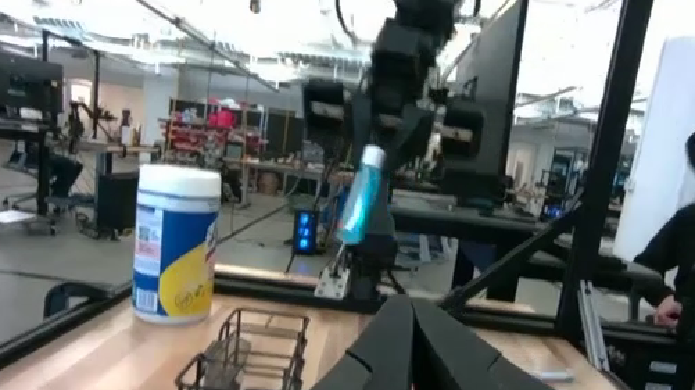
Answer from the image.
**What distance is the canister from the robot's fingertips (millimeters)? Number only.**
323

